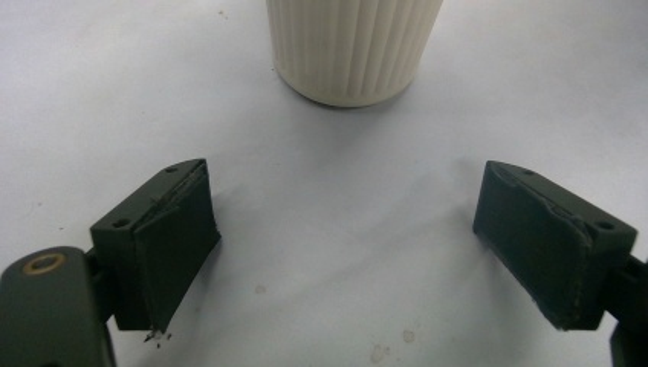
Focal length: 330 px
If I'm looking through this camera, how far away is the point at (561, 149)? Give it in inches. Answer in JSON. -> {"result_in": 4.6}
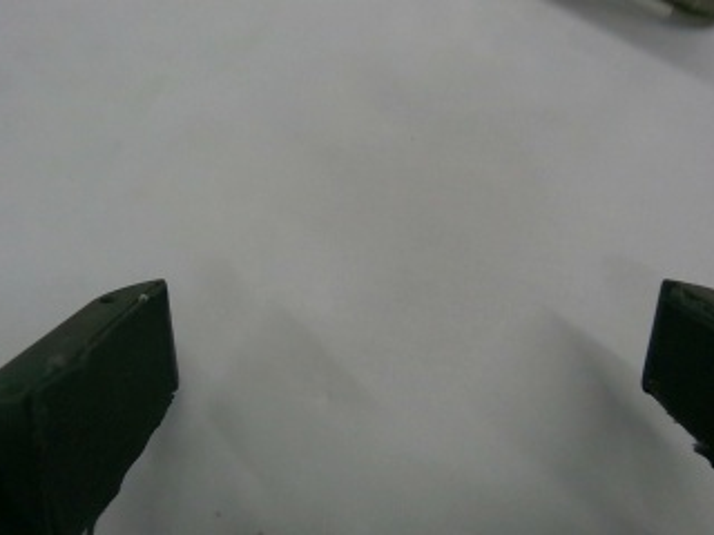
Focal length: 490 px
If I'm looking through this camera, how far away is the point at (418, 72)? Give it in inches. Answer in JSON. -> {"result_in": 5.7}
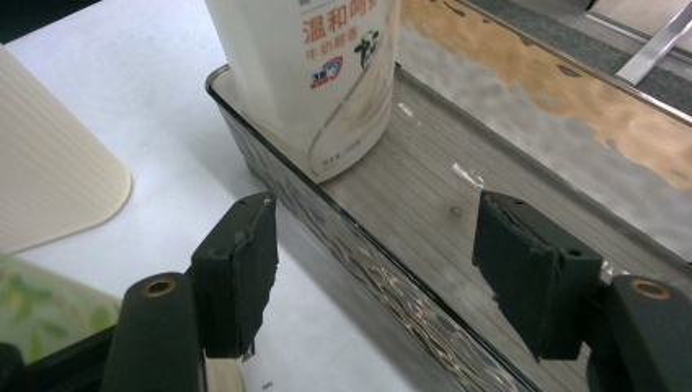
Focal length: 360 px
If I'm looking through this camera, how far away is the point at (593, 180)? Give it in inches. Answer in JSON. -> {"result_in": 8.8}
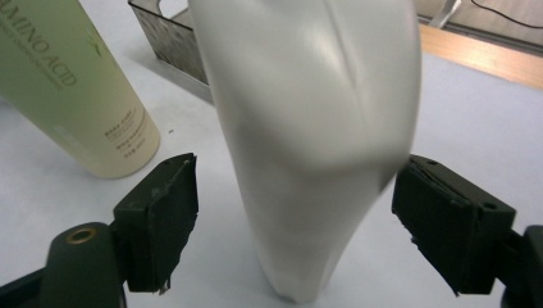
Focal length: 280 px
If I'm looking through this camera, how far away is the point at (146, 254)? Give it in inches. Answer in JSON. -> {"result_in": 2.6}
